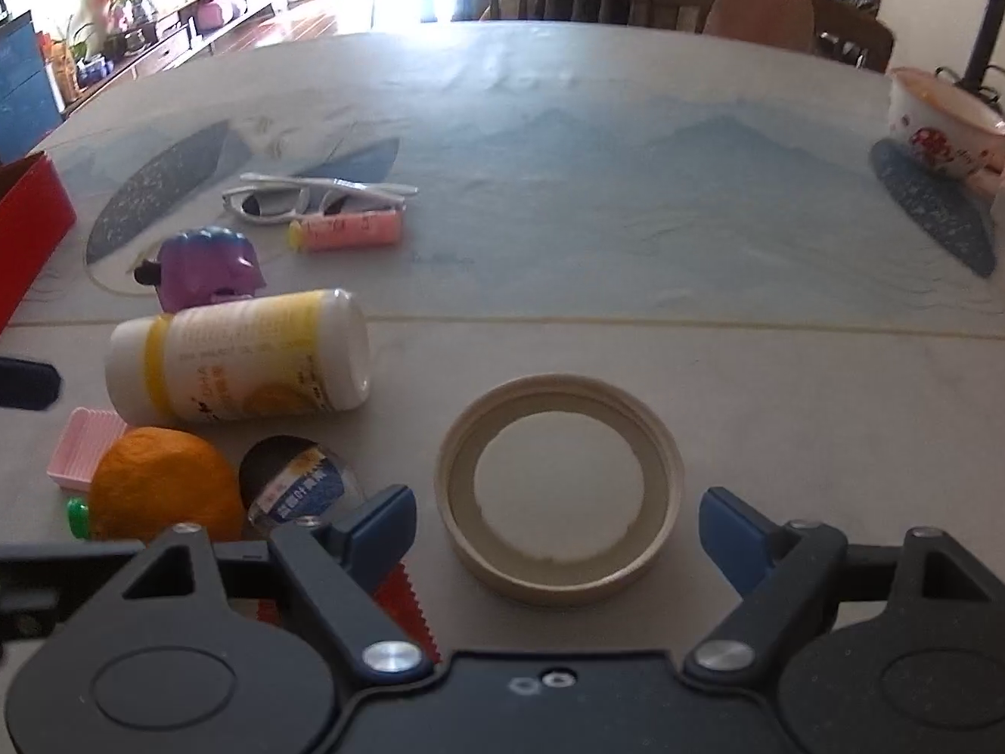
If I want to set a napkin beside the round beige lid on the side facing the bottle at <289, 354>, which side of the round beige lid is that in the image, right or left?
left
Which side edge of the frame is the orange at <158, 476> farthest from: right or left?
right
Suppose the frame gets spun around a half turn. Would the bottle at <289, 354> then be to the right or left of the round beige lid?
right
